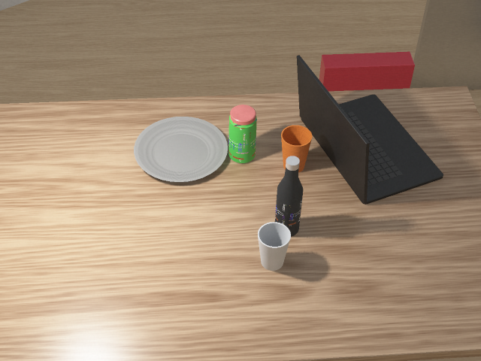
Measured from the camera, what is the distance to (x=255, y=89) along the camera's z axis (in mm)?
3699

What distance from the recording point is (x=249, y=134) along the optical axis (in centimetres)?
197.3

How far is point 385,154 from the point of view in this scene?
206.1 centimetres

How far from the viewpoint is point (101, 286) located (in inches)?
69.78

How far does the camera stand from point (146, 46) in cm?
391.4

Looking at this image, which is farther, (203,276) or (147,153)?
(147,153)

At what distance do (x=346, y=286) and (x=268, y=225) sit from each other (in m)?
0.227

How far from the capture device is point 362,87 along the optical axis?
3.273m

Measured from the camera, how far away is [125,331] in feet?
5.551

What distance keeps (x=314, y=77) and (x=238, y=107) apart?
0.669 feet

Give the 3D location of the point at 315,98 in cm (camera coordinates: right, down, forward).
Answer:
(19.1, -20.8, 199.2)

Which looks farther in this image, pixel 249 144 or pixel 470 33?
pixel 470 33

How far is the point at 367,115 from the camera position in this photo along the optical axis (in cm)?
216.7

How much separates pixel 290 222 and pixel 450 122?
62.6 centimetres

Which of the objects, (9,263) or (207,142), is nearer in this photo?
(9,263)

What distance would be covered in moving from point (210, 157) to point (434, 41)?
1811mm

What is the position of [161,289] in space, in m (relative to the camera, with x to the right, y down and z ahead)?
(-0.178, 0.246, 1.769)

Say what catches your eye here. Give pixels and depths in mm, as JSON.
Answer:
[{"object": "jar", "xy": [242, 133], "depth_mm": 1963}, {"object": "plate", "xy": [180, 149], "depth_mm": 2075}]
